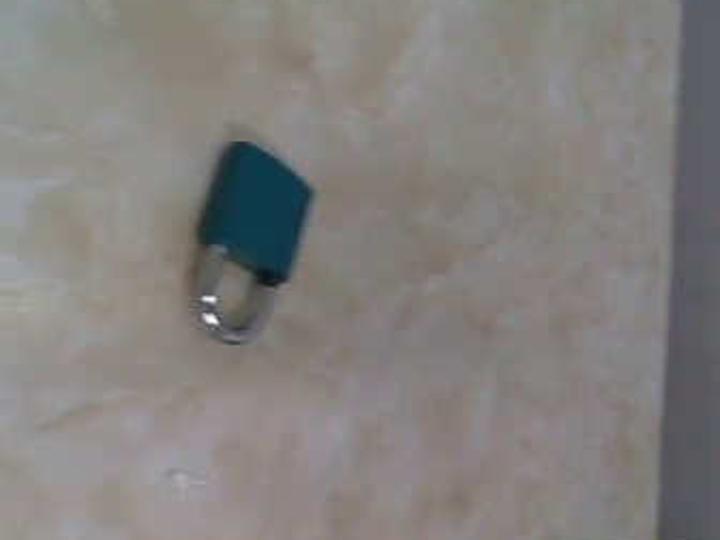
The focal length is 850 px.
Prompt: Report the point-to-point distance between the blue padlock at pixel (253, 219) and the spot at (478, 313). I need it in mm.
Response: approx. 165 millimetres

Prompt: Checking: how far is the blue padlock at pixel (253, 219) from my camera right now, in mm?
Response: approx. 276 millimetres

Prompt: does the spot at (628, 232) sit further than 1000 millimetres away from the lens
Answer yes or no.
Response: no

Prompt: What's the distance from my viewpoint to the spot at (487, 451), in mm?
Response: approx. 417 millimetres

